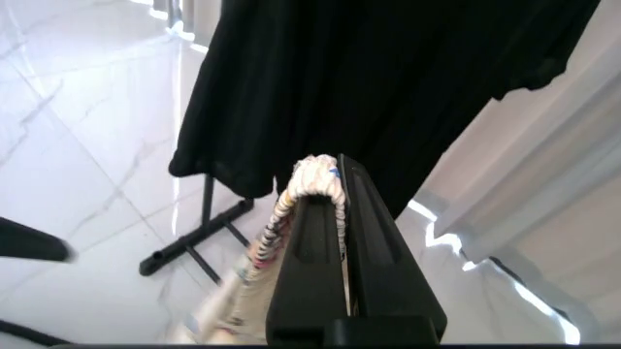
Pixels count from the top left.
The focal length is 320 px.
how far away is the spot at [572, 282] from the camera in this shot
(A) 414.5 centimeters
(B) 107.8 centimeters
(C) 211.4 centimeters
B
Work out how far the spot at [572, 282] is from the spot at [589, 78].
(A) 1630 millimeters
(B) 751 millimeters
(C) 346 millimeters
B
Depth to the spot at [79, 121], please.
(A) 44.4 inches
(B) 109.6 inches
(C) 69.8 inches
A
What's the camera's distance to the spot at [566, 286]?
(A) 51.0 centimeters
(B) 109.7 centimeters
B
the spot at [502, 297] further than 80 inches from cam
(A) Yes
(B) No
B
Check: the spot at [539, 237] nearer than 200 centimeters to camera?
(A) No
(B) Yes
B
